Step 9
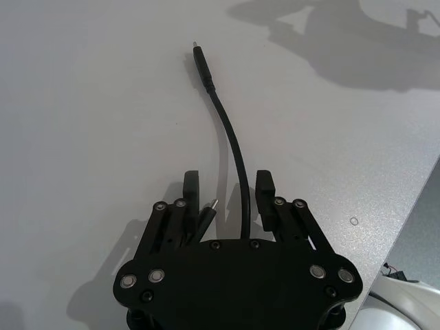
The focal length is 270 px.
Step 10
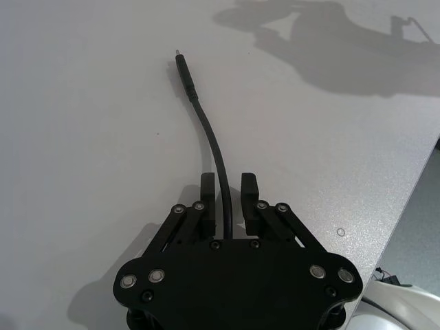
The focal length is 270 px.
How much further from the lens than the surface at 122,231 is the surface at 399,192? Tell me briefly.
My estimate is 2.4 cm.
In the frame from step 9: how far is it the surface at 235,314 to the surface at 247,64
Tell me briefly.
That's roughly 17.9 cm.
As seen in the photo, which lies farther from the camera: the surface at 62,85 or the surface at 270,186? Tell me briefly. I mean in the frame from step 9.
The surface at 62,85 sits farther back.
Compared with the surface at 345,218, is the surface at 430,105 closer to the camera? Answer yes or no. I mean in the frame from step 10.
No
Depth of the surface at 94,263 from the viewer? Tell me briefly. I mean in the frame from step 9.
14.6 cm from the camera.
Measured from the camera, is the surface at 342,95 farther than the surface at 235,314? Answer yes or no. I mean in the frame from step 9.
Yes
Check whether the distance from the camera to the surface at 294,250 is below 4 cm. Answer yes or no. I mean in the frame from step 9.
No
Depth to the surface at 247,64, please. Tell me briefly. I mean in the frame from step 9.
About 21.0 cm.
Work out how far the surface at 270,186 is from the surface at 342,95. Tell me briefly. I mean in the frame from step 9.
The distance is about 10.5 cm.
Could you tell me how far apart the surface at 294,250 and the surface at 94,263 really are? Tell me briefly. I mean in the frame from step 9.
It's about 10.7 cm.
